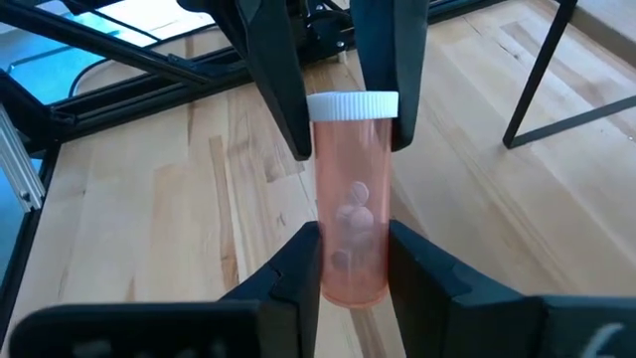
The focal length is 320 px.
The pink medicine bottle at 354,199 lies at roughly 91mm from the camera.
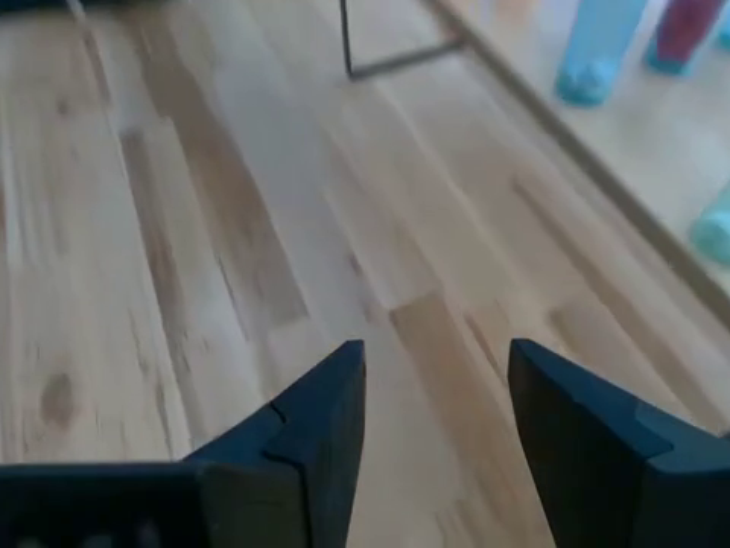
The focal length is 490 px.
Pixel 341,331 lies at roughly 316mm from the camera.
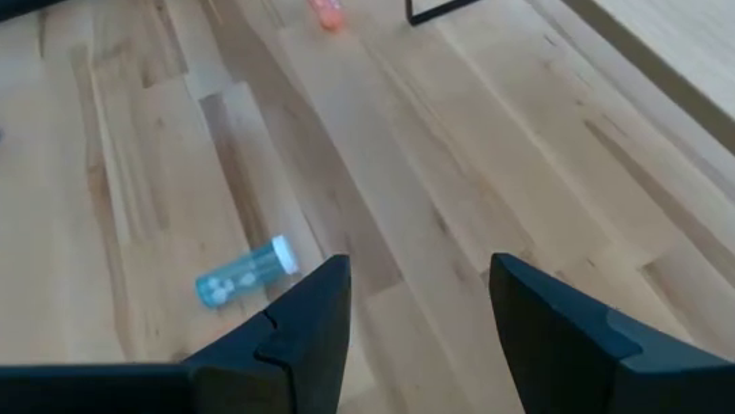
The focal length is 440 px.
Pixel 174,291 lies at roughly 306mm from the camera.
